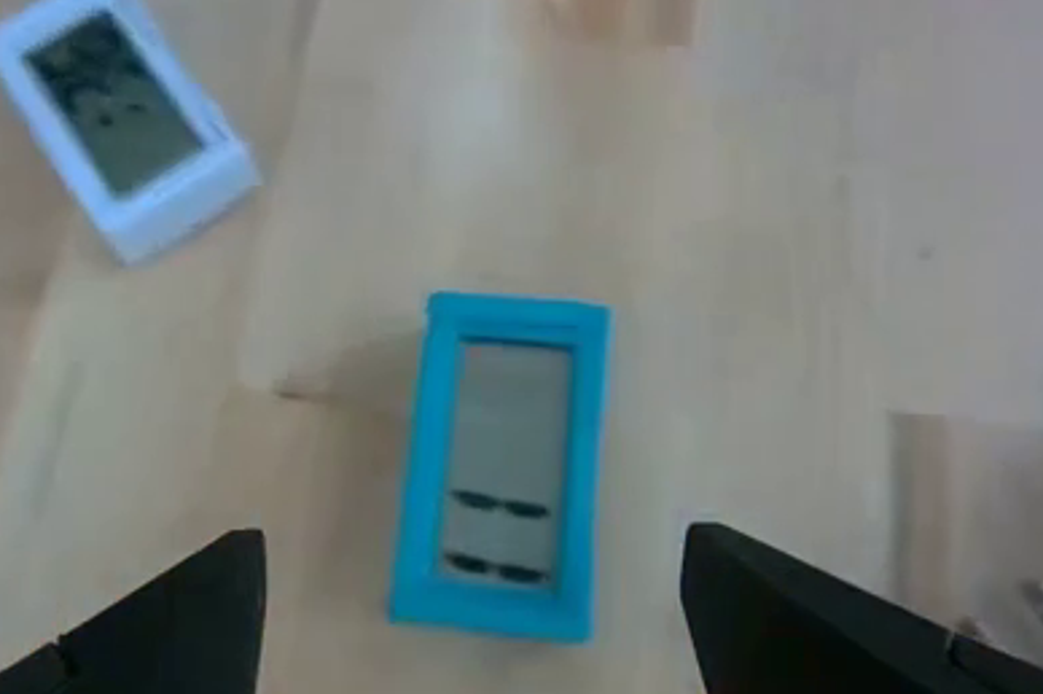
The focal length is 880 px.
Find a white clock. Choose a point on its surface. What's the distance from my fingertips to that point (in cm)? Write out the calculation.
Where the fingertips would meet: pixel (496, 575), depth: about 10.9 cm
White clock: pixel (138, 141), depth: about 18.7 cm
Ahead = object depth - fingertip depth = 18.7 - 10.9 = 7.8 cm
Right of the fingertips: about -6.9 cm
Down from the fingertips: about -7.9 cm
Straight-line distance = sqrt(ahead^2 + right^2 + down^2) = sqrt(7.8^2 + (-6.9)^2 + (-7.9)^2) = 13.1 cm
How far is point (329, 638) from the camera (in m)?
0.171
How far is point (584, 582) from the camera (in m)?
0.155
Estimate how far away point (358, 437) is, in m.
0.181
